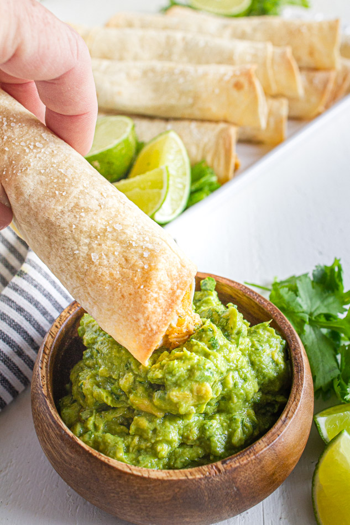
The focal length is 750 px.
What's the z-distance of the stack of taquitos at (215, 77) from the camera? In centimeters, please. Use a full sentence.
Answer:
From the viewpoint of this photo, the stack of taquitos at (215, 77) is 41.7 centimeters away.
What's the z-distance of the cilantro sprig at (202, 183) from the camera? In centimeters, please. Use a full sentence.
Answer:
From the viewpoint of this photo, the cilantro sprig at (202, 183) is 38.8 centimeters away.
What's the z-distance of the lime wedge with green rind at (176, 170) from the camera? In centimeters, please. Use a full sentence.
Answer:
From the viewpoint of this photo, the lime wedge with green rind at (176, 170) is 37.8 centimeters away.
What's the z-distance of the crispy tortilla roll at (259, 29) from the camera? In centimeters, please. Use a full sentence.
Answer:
From the viewpoint of this photo, the crispy tortilla roll at (259, 29) is 48.4 centimeters away.
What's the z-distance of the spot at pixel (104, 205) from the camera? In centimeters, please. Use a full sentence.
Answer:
From the viewpoint of this photo, the spot at pixel (104, 205) is 25.7 centimeters away.
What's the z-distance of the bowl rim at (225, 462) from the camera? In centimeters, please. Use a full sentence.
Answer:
From the viewpoint of this photo, the bowl rim at (225, 462) is 23.9 centimeters away.
